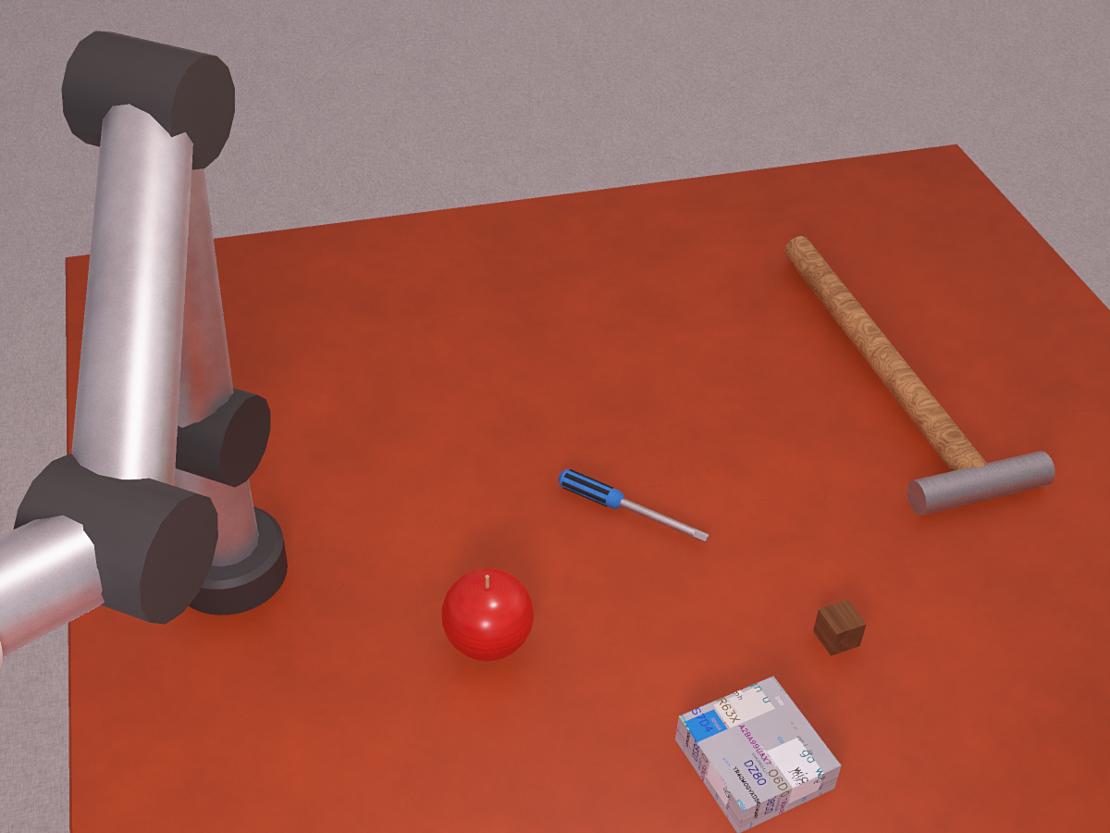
Operator: open gripper how much for the block @ [839, 627]?
(A) 1cm
(B) 7cm
(C) 2cm
(D) 3cm
Robot: (D) 3cm
Operator: Give me the direct distance from the block @ [839, 627] to the screwdriver @ [618, 500].
(A) 19cm
(B) 12cm
Robot: (A) 19cm
Operator: So how far away from us is the box @ [757, 753] in this picture?
(A) 160cm
(B) 81cm
Robot: (B) 81cm
Operator: Which one is less deep in the scene, the block @ [839, 627] or the hammer?
(A) the hammer
(B) the block
Robot: (B) the block
